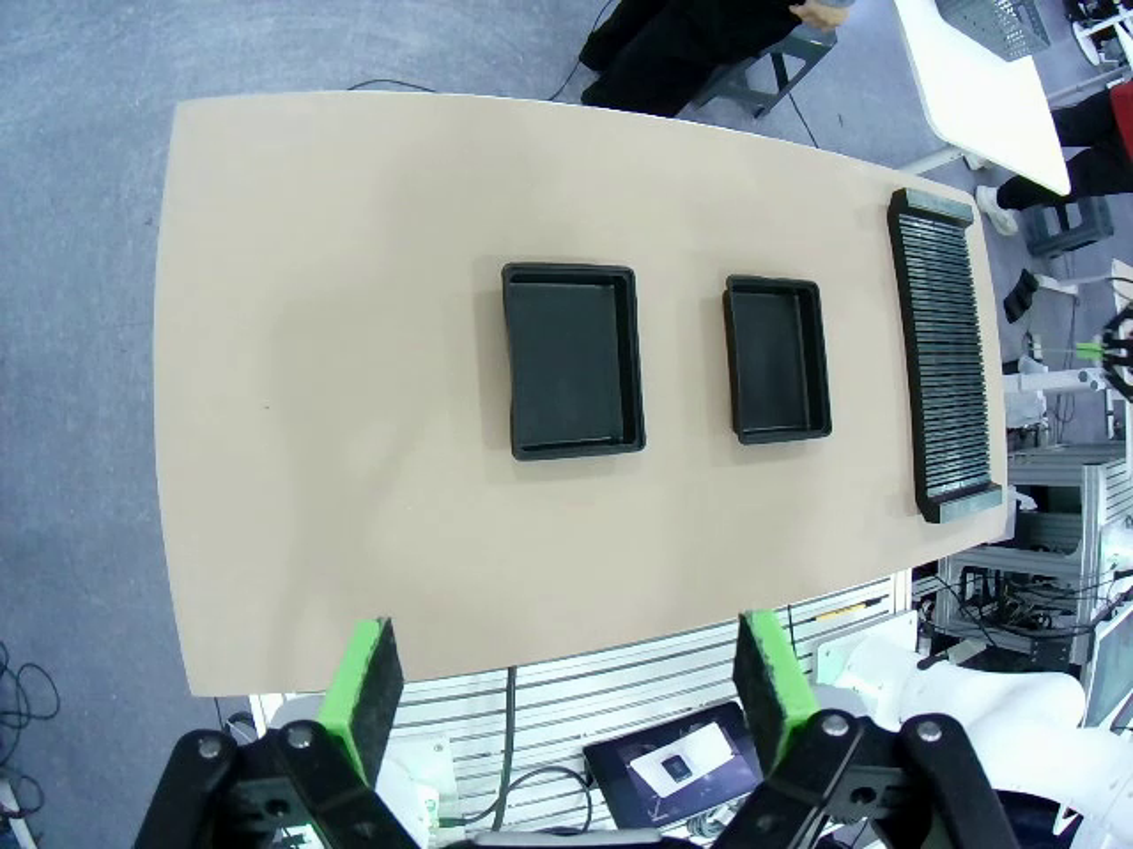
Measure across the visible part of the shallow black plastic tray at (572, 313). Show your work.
Physical size: about 18.9 cm
Edges: (568, 266), (579, 455)
Size in the image = sqrt((579 - 568)^2 + (455 - 266)^2) = 189 px
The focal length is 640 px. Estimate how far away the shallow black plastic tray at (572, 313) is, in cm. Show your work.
Distance from the camera = focal length * physical size / size in the image = 640 * 18.9 / 189 = 64.0 cm
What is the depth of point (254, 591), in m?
0.536
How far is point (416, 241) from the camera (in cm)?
59.2
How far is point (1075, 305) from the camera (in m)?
2.543
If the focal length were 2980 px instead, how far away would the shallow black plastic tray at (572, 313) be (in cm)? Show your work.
Distance from the camera = focal length * physical size / size in the image = 2980 * 18.9 / 189 = 298.0 cm
